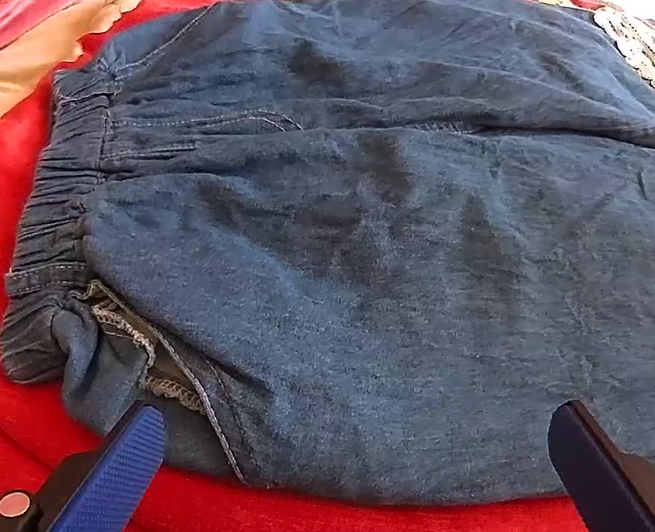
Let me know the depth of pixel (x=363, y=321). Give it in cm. It's about 16.9 cm away.
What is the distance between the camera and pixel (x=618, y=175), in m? I'd estimate 0.219 m.
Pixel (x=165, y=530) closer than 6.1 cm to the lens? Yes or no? no
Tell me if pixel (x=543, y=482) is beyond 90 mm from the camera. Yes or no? yes
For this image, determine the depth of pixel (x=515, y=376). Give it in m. It's 0.163 m away.
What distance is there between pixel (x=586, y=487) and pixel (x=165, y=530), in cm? Around 12.3 cm, point to point.
